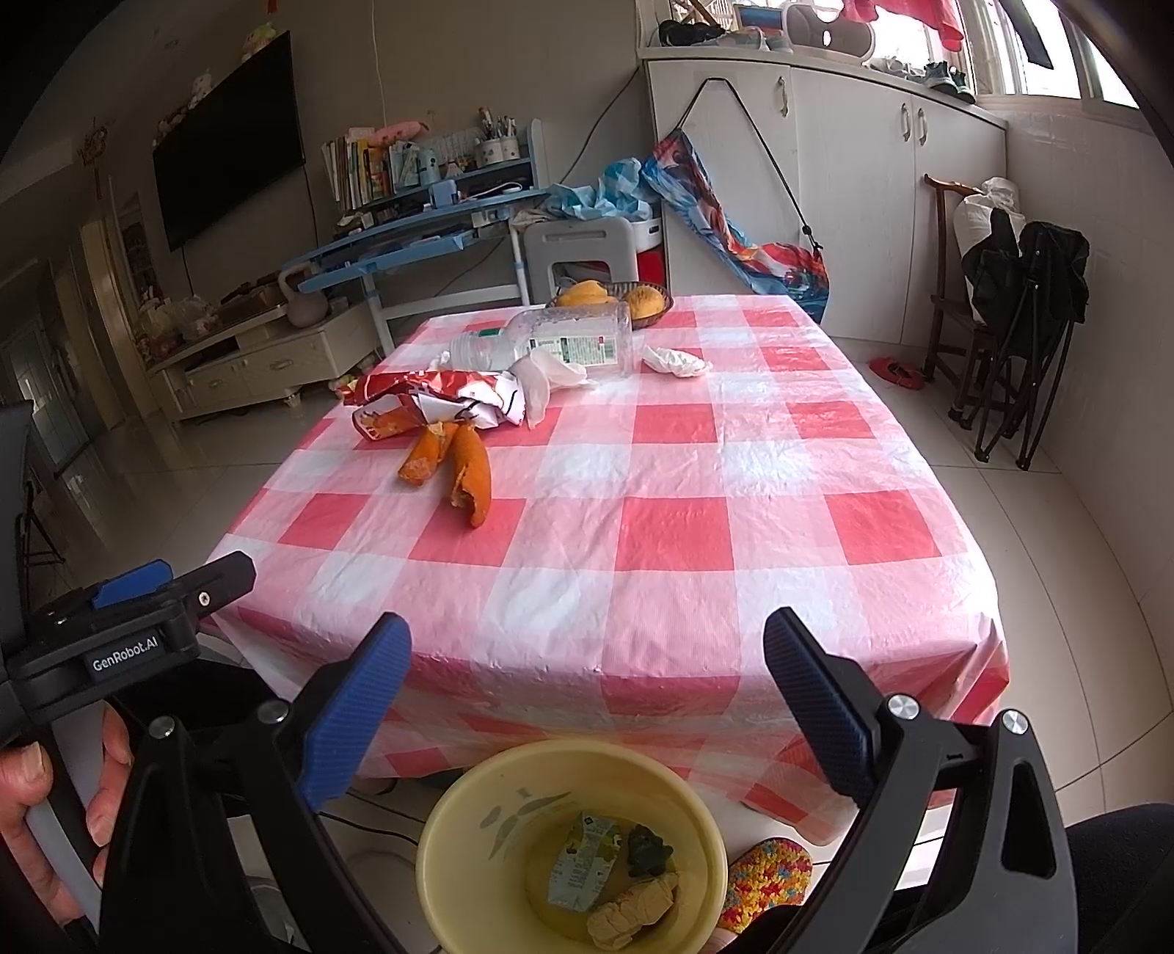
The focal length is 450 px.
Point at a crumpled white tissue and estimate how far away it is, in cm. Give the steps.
Location: (676, 362)
Edges: (642, 355), (708, 370)
Span in pixels = sqrt((708 - 642)**2 + (370 - 355)**2) = 68 px
Physical span ~ 5.5 cm
Distance from the camera = focal length * physical span / span in pixels = 450 * 5.5 / 68 = 36.4 cm
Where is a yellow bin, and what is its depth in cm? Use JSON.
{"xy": [470, 830], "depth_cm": 28.5}
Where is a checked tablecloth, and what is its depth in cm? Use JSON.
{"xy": [661, 529], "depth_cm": 22.2}
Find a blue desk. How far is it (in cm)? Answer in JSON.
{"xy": [412, 243], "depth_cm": 96.9}
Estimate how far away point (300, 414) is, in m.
1.451
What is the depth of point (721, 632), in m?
0.170
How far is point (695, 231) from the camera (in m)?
1.054
